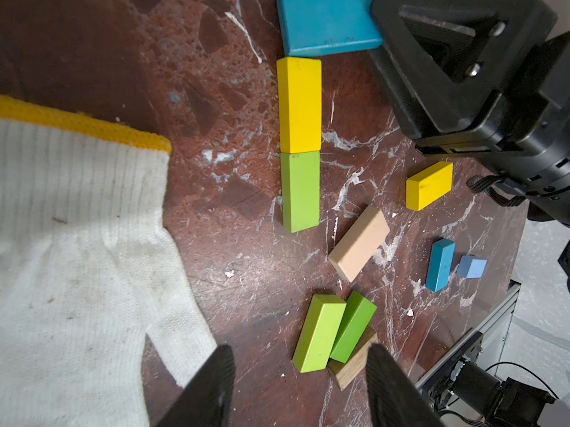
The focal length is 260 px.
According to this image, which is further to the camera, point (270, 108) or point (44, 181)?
point (270, 108)

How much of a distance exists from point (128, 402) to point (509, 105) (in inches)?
9.99

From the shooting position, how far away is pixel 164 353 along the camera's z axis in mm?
155

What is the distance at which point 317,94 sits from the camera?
15.8 centimetres

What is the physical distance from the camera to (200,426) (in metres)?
0.07

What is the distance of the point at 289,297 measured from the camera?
20.5cm

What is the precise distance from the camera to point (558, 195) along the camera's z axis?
0.15 m

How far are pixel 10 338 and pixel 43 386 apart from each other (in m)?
0.03

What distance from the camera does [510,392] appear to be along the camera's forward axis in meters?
0.39

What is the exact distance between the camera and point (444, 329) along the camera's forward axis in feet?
1.32

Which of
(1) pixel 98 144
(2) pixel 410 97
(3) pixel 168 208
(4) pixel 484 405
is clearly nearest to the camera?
(1) pixel 98 144

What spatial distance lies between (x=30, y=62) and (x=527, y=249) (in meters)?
0.84

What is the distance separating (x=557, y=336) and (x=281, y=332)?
2.476 feet

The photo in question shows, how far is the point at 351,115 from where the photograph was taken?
0.631ft

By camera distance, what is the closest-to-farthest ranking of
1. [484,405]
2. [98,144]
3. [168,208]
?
[98,144] < [168,208] < [484,405]

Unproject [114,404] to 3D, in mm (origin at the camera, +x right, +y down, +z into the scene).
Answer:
(-94, 99, 148)

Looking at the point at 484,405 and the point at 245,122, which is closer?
the point at 245,122

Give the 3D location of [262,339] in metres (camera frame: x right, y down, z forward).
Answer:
(-0.017, 0.092, 0.201)

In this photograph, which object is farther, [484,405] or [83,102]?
[484,405]

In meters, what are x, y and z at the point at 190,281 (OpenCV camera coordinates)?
(-0.057, 0.039, 0.159)

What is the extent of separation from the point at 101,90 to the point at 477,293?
57.4 centimetres

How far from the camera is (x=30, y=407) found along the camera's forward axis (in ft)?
0.41

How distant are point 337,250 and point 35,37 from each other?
0.656ft
